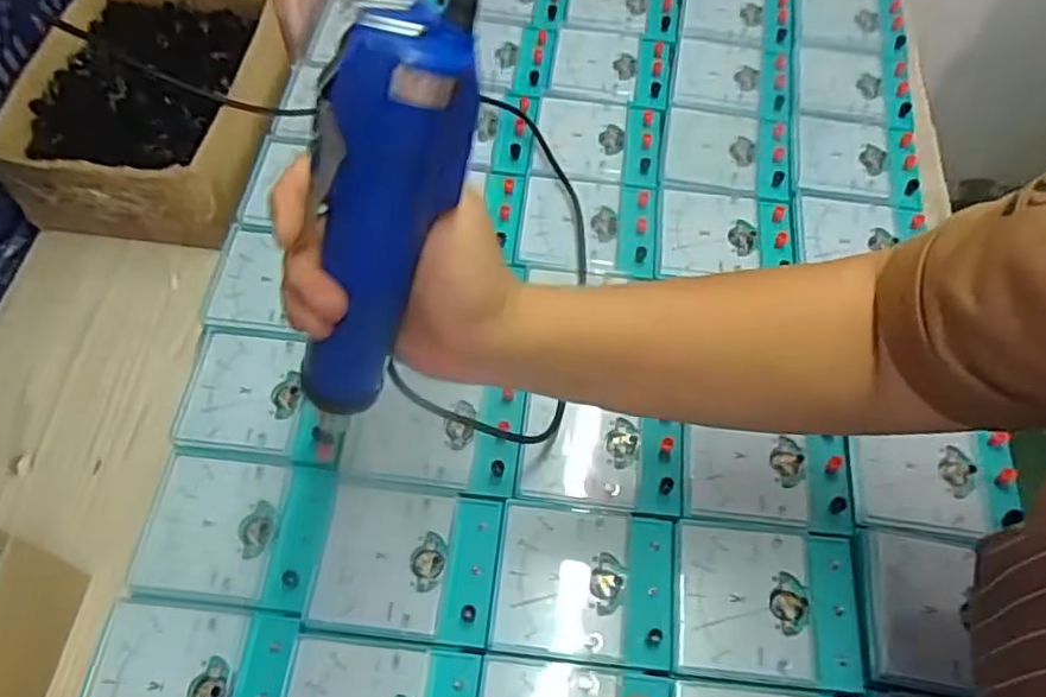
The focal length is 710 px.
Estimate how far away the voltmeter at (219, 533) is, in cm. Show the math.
Edge pixels: (148, 519), (323, 543)
Actual size ≈ 11.9 cm
Apparent size = √((323 − 148)² + (543 − 519)²) = 177 px
Distance = focal length × actual size ÷ apparent size = 710 × 11.9 ÷ 177 = 47.7 cm
